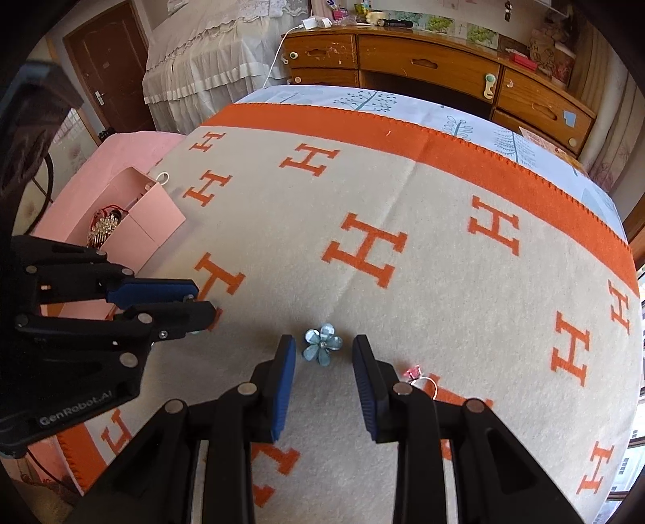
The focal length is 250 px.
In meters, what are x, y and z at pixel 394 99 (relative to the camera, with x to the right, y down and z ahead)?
(0.102, -0.256, 0.276)

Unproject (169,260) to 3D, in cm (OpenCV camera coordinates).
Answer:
(-12.9, -1.4, 17.8)

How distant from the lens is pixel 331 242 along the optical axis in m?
0.163

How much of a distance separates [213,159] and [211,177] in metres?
0.040

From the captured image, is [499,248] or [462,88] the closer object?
[499,248]

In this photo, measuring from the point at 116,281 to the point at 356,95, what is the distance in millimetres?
372

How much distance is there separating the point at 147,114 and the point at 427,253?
3434 mm

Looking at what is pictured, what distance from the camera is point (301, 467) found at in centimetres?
10.0

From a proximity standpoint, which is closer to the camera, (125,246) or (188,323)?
(188,323)

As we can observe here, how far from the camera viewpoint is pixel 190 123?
1.216 meters

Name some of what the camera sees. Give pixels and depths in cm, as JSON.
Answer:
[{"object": "blue flower", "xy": [323, 343], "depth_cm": 12.4}]

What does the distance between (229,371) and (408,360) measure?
0.101 meters

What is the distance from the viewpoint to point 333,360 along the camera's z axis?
12.7cm

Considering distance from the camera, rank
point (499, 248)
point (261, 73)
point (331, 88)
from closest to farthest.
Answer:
point (499, 248), point (331, 88), point (261, 73)

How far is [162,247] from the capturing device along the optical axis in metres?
0.187

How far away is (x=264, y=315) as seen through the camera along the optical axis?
0.474 ft

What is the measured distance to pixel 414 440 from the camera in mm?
53

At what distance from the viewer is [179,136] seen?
615mm
